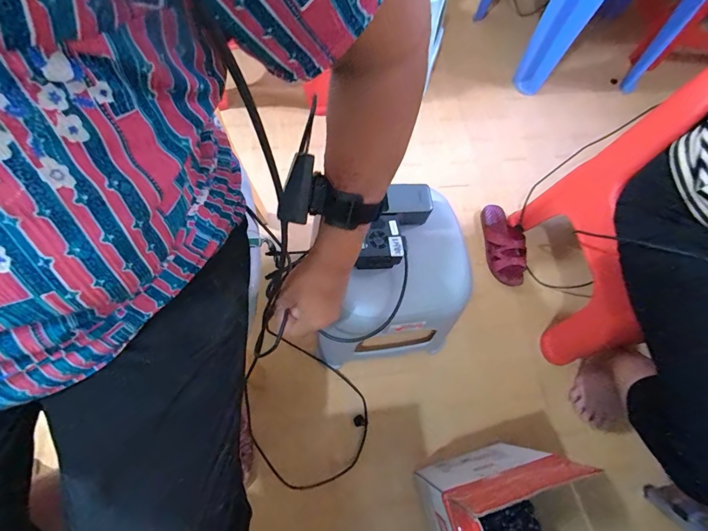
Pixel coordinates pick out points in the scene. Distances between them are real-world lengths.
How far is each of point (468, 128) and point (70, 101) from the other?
3.772ft

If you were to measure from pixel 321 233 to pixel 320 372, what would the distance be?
1.666ft

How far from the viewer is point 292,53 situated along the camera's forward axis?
0.206 m

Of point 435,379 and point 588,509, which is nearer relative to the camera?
point 588,509

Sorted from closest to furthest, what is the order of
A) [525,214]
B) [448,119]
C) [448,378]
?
[448,378], [525,214], [448,119]

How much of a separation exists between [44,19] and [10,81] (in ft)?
0.094

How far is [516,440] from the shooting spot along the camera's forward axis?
0.728 m

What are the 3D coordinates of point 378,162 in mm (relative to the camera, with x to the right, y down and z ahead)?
(22, -92, 309)

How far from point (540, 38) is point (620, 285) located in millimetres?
811

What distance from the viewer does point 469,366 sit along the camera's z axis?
2.645 ft

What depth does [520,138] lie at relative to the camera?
43.21 inches

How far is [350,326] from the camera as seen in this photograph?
1.779 feet

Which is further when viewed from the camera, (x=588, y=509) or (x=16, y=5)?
(x=588, y=509)

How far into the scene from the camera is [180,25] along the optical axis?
0.540 feet

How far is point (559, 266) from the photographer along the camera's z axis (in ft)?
3.107

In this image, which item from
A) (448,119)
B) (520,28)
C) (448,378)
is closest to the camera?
(448,378)

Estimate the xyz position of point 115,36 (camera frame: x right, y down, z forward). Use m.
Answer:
(-0.099, -0.095, 0.144)

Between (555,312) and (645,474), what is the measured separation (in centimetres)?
37.3

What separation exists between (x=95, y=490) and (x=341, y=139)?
0.360 m

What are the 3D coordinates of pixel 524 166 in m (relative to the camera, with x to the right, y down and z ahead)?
(0.521, -0.304, 1.058)

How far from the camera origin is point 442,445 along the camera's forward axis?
737 mm

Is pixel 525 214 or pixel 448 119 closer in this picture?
pixel 525 214

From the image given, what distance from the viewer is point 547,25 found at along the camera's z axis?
99.4 cm
